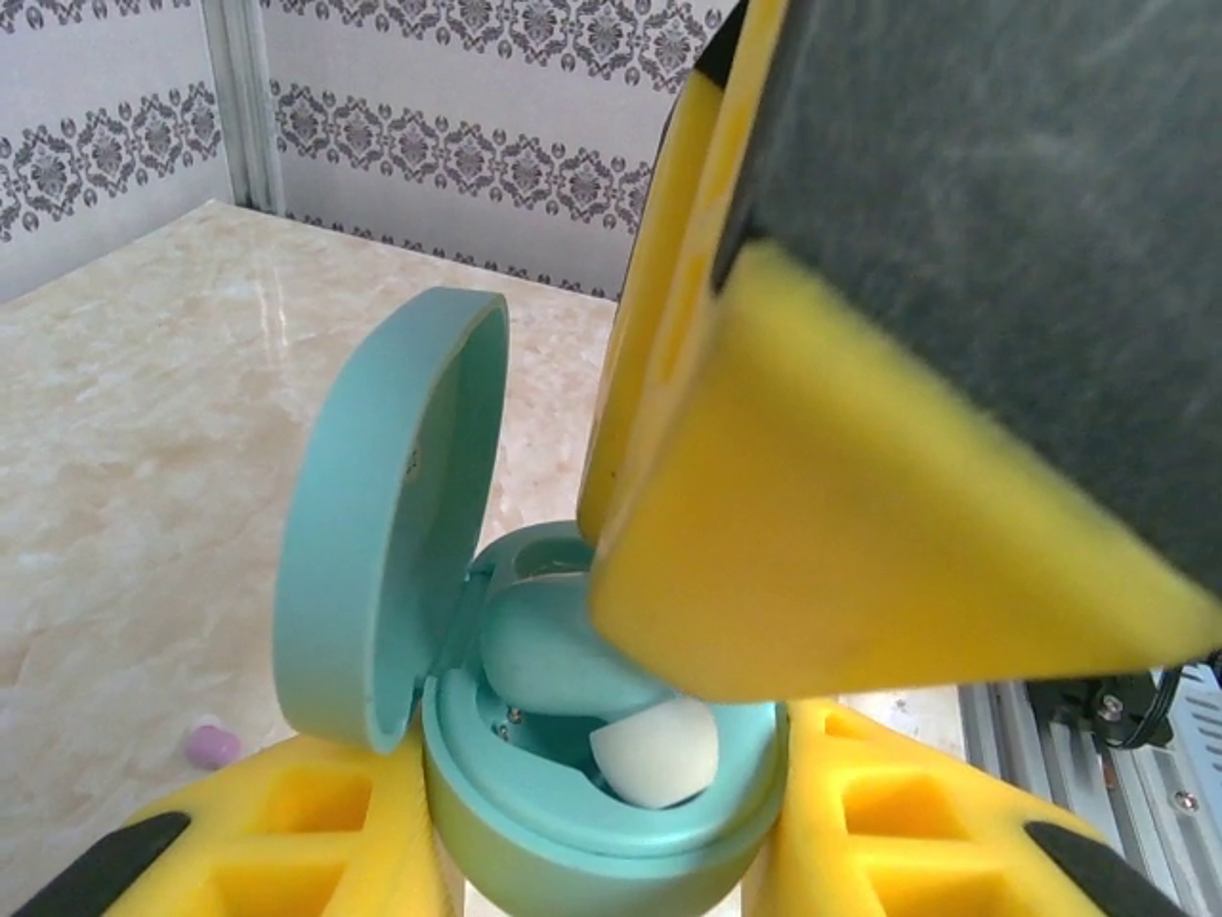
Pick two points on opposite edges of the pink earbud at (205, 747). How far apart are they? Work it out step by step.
Actual span ≈ 2.1 cm
Opposite edges: (186, 757), (234, 733)
Span in the image = √((234 − 186)² + (757 − 733)²) = 54 px
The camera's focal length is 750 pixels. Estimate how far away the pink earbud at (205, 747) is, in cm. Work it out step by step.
Depth = focal length × actual span ÷ span in the image = 750 × 2.1 ÷ 54 = 29.2 cm
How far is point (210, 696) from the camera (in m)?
0.34
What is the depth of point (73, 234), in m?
0.62
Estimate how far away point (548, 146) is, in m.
0.71
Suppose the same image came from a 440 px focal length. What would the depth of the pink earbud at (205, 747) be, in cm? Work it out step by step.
Depth = focal length × actual span ÷ span in the image = 440 × 2.1 ÷ 54 = 17.1 cm
